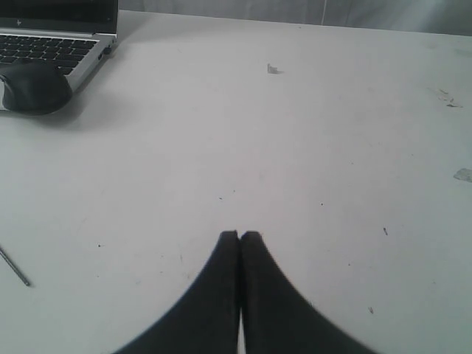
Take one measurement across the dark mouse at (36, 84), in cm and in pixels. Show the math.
Real size ≈ 5.4 cm
Endpoints: (34, 62), (39, 114)
Size in pixels = √((39 - 34)² + (114 - 62)²) = 52 px
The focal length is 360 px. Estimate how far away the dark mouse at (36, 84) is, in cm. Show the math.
Distance from the camera = focal length · real size / size in pixels = 360 · 5.4 / 52 = 37.4 cm
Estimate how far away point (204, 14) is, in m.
0.720
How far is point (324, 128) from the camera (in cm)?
40.9
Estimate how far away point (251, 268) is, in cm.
9.1
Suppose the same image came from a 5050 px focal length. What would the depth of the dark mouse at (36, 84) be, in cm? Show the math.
Distance from the camera = focal length · real size / size in pixels = 5050 · 5.4 / 52 = 524.4 cm
